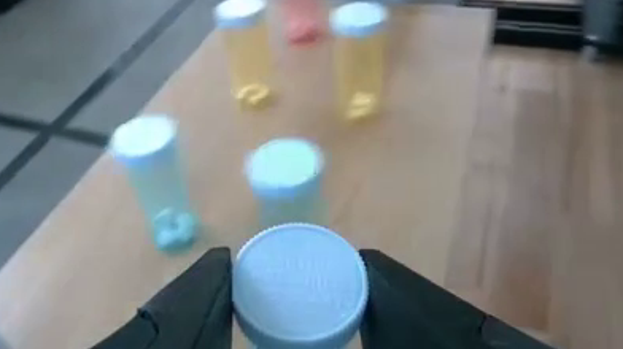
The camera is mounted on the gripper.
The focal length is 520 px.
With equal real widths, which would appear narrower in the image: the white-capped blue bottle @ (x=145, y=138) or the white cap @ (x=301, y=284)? The white-capped blue bottle
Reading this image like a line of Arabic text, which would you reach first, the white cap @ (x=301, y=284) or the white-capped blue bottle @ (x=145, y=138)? The white cap
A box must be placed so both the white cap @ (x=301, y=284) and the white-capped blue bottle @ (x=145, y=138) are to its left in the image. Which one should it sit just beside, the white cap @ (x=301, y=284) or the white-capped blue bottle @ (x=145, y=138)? The white cap
